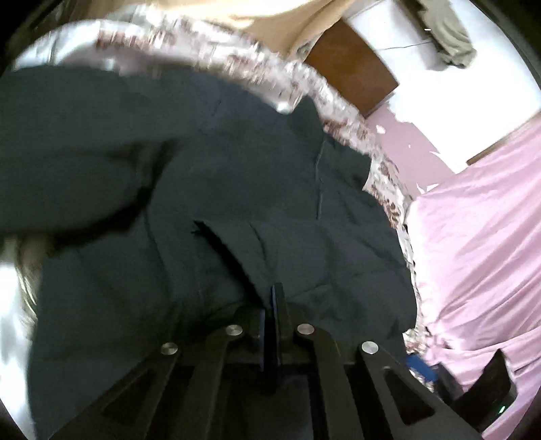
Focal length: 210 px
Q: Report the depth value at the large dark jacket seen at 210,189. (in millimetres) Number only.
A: 158
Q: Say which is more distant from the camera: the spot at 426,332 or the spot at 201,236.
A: spot at 426,332
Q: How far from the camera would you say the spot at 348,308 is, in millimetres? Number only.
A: 186
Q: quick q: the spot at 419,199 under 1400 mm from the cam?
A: Yes
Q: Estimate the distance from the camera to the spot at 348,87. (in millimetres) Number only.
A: 1106
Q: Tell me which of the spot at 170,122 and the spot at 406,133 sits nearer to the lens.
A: spot at 170,122
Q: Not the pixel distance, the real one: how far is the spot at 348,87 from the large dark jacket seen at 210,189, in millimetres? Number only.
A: 1518
